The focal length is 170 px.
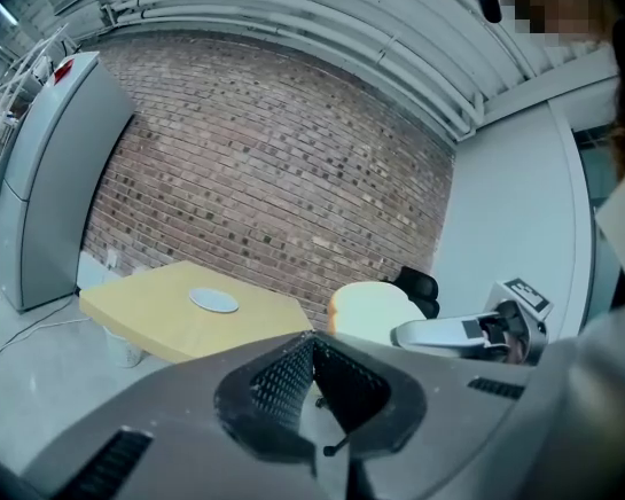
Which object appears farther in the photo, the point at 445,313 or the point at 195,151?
the point at 445,313

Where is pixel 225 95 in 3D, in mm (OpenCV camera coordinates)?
(-645, -1130, 929)

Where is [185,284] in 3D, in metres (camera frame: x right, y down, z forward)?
(-0.454, 0.128, 0.534)

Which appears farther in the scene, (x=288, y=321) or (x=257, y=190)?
(x=257, y=190)

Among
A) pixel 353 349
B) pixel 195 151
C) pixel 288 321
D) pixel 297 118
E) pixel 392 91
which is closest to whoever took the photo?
pixel 353 349

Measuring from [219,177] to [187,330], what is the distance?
967 mm

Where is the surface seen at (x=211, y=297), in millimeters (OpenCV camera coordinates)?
(-336, 161, 523)

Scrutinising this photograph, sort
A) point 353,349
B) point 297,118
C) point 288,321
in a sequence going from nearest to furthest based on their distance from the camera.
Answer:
point 353,349
point 288,321
point 297,118

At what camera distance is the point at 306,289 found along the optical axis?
1.148 metres

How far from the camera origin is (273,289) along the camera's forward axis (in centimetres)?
109.7

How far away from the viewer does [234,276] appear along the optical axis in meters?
1.037

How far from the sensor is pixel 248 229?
1036mm

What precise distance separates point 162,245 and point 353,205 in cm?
132.6

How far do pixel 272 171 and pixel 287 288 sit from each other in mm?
772

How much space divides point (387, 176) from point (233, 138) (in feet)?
3.825

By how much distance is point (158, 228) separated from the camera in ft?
2.959

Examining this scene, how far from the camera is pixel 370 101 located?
1.190 meters

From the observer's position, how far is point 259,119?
1.002 m

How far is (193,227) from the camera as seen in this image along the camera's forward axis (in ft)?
3.140

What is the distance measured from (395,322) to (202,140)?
138.5 cm

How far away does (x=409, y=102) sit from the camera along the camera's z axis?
1.251 metres

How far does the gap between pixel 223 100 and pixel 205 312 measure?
4.591ft

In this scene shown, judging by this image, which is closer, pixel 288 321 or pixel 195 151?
pixel 288 321
